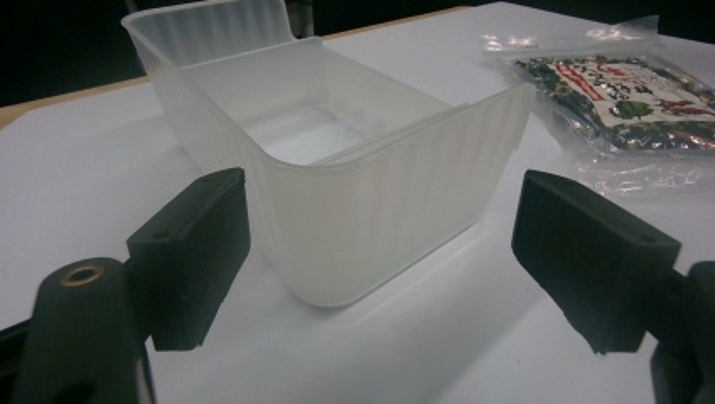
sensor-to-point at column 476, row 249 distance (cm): 21
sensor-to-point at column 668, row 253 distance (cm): 7
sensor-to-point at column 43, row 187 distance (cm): 25
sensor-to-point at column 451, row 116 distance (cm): 13
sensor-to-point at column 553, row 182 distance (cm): 9
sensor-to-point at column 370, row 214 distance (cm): 14
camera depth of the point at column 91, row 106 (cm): 35
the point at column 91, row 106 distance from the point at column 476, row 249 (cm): 37
